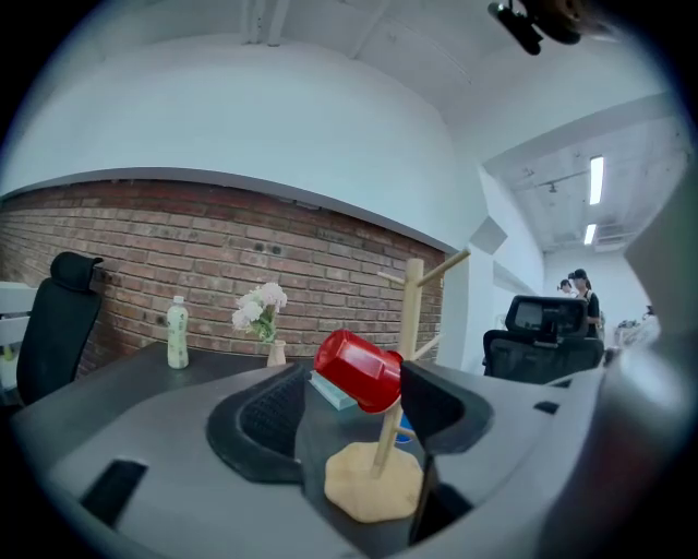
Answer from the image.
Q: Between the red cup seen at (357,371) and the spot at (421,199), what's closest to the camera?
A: the red cup seen at (357,371)
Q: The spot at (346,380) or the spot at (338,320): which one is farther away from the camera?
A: the spot at (338,320)
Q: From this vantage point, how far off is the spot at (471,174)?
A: 35.5 in
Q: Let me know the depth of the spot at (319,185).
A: 23.6 in
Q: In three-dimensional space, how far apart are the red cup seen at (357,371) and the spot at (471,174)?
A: 56.2 in
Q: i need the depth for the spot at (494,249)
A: 40.8 in
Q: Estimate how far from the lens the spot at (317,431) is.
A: 10.3 in
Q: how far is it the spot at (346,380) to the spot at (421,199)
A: 38.4 in
